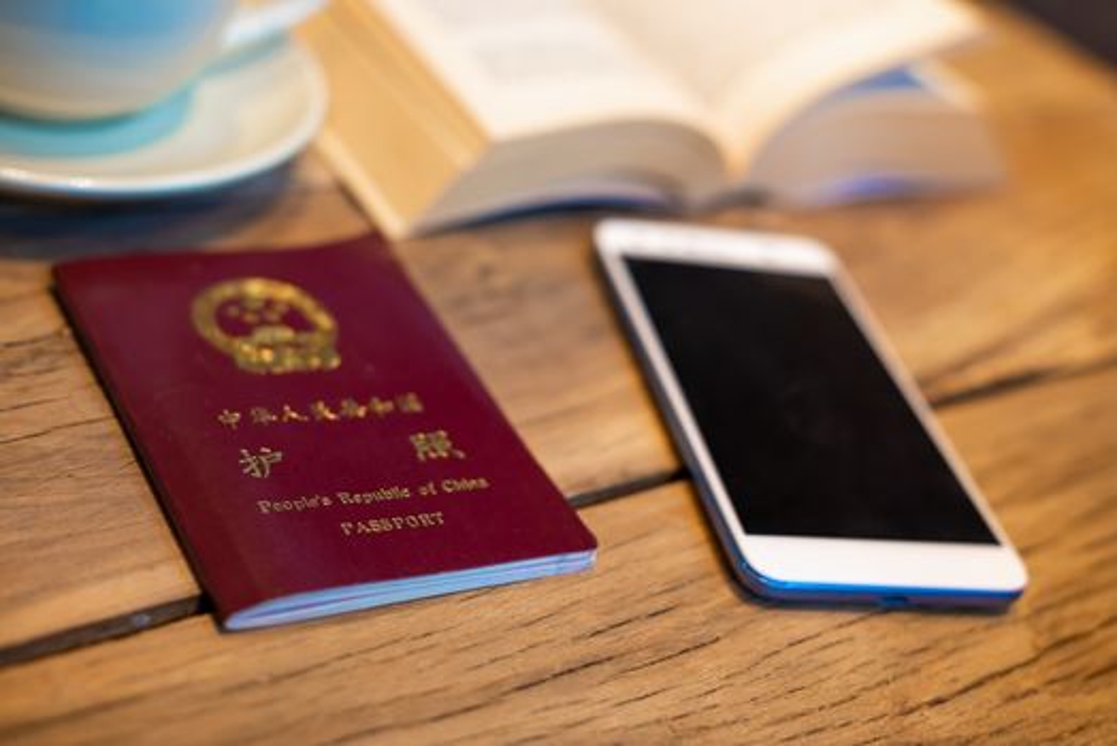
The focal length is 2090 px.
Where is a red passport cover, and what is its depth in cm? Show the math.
Location: (312, 425)
Endpoints: (56, 271), (580, 565)
Size in the image = sqrt((580 - 56)**2 + (565 - 271)**2) = 601 px
Real size ~ 13.9 cm
Distance = focal length * real size / size in the image = 2090 * 13.9 / 601 = 48.3 cm
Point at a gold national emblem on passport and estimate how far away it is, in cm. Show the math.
Location: (267, 327)
Endpoints: (195, 303), (335, 348)
Size in the image = sqrt((335 - 195)**2 + (348 - 303)**2) = 147 px
Real size ~ 3.6 cm
Distance = focal length * real size / size in the image = 2090 * 3.6 / 147 = 51.2 cm
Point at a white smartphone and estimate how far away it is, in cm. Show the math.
Location: (800, 420)
Endpoints: (634, 220), (953, 604)
Size in the image = sqrt((953 - 634)**2 + (604 - 220)**2) = 499 px
Real size ~ 12.8 cm
Distance = focal length * real size / size in the image = 2090 * 12.8 / 499 = 53.6 cm
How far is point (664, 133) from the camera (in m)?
0.59
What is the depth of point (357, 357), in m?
0.51
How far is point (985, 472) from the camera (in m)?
0.56
